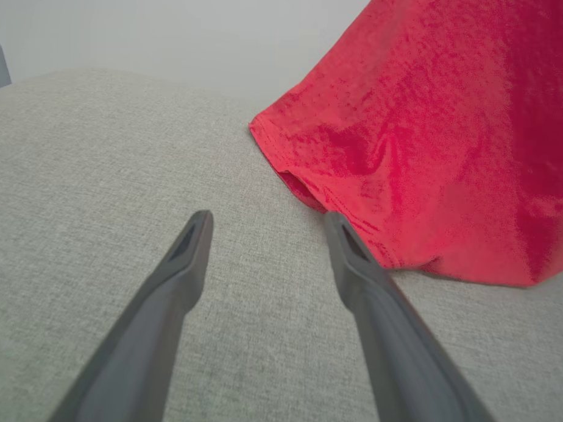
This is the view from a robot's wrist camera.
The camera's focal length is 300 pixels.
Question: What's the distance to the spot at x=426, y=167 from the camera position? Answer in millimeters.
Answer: 226

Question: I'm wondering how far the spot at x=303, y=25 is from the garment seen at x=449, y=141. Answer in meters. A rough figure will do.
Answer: 0.47

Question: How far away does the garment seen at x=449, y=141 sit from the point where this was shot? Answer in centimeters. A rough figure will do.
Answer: 22

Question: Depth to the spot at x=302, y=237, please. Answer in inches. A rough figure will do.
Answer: 8

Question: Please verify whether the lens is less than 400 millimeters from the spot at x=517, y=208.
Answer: yes

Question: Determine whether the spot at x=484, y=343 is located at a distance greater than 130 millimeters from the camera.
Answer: yes

